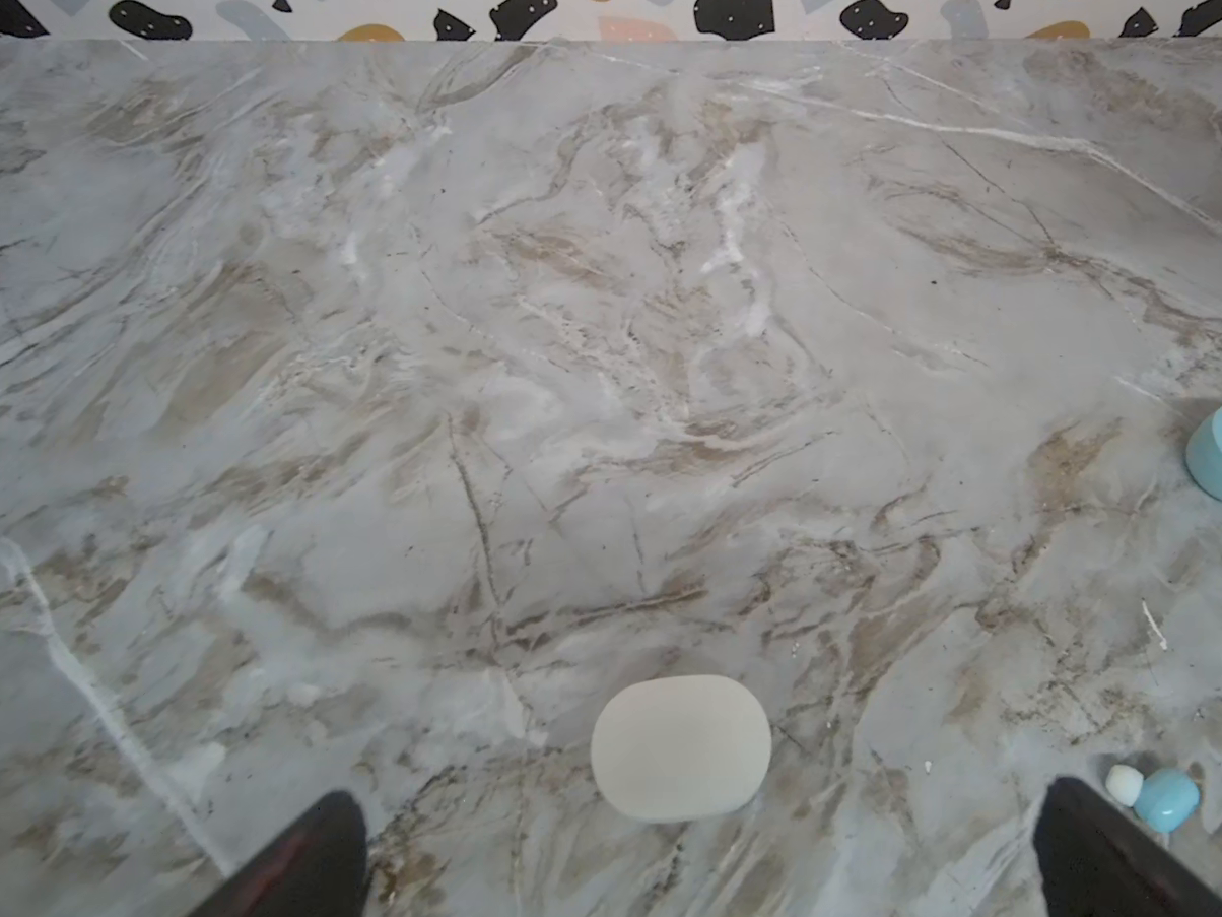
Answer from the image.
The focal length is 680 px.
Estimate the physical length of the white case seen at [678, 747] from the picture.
5.9cm

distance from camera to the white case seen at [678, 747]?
22.0cm

